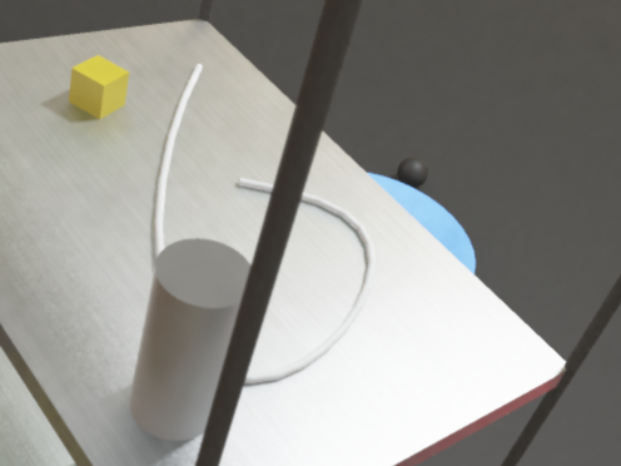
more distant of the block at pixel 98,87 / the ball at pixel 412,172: ball
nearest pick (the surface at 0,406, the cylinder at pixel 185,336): cylinder at pixel 185,336
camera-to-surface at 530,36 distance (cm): 168.0
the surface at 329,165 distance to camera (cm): 63.6
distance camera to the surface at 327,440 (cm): 45.8
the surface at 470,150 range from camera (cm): 133.4
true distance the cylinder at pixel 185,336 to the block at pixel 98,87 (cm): 25.9
